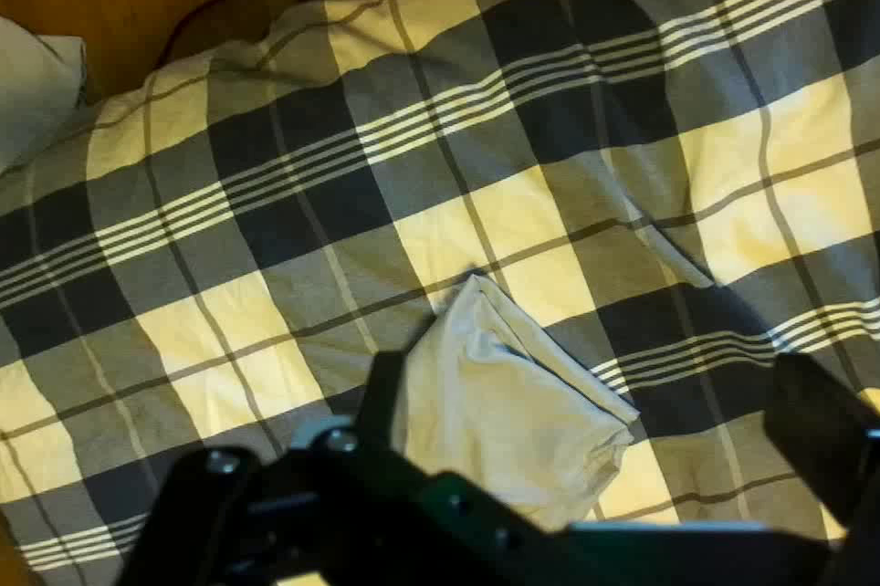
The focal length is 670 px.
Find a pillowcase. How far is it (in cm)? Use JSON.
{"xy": [525, 423], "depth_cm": 69.8}
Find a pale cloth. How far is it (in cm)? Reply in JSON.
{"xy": [19, 89], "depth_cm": 129.7}
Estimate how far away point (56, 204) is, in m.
0.739
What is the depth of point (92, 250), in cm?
73.1
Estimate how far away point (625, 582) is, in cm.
7.7
